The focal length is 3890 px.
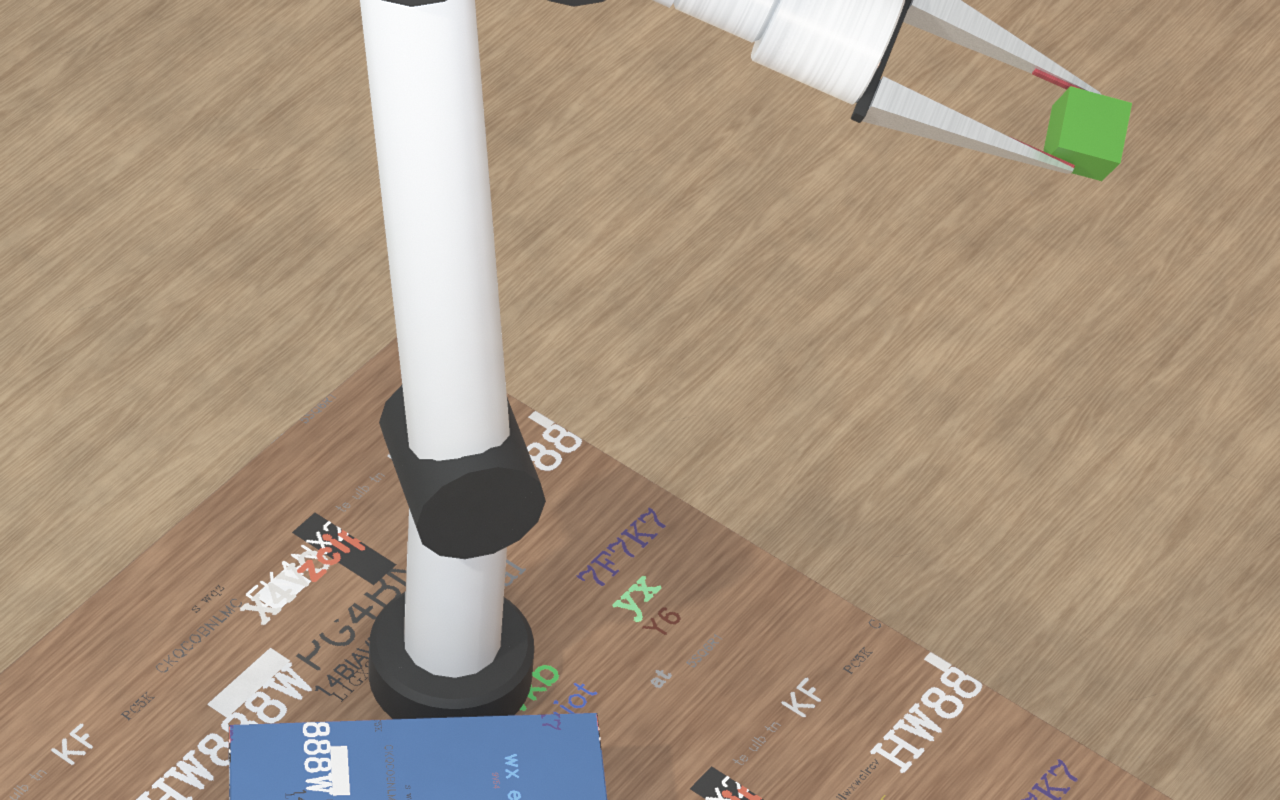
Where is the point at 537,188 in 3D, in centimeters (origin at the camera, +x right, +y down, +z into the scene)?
(-9.2, -19.0, 349.2)

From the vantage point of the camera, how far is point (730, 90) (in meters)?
3.599

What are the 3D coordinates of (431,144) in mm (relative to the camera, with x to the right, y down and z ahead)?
(-102, -125, 1906)

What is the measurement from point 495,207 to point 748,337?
267mm

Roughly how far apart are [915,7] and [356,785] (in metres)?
0.517

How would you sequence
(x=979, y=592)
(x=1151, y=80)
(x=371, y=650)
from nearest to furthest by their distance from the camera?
(x=371, y=650) < (x=979, y=592) < (x=1151, y=80)

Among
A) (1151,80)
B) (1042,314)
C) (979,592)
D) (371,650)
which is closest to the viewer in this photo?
(371,650)

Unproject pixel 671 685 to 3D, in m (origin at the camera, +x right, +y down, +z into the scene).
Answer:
(0.018, 0.167, 2.272)

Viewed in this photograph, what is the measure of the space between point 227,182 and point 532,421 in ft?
3.683

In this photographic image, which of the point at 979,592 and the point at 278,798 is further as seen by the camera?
the point at 979,592

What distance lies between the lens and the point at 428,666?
7.277 feet

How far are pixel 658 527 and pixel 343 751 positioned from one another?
1.006ft

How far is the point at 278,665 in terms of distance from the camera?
226.1 centimetres

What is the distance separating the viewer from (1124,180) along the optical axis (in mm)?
3553

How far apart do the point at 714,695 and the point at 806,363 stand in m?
1.120

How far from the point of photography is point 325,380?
331.2 cm

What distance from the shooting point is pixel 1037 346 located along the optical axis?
339.9 centimetres

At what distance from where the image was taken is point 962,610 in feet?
10.451

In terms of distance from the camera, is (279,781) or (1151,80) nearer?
(279,781)

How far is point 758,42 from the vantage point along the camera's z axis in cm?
207.3

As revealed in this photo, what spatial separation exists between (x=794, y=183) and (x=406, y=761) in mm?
1470

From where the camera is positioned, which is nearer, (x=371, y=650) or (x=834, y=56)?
(x=834, y=56)

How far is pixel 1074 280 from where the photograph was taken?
11.348 ft
